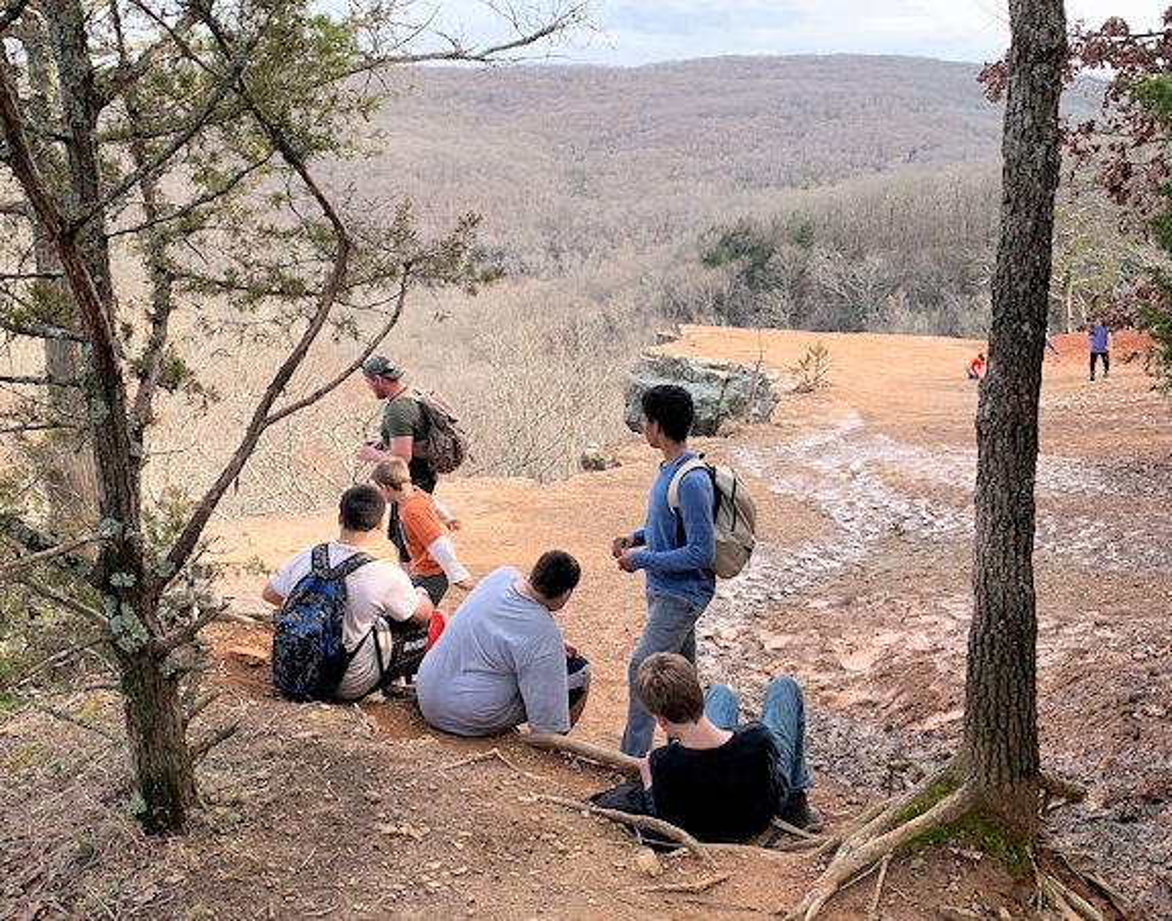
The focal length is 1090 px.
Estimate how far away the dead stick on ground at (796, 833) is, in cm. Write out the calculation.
Edge pixels: (772, 825), (819, 836)
Real span ≈ 19.7 cm
Apparent span = √((819 − 772)² + (836 − 825)²) = 48 px
Depth = focal length × real span ÷ apparent span = 1090 × 19.7 ÷ 48 = 447.4 cm
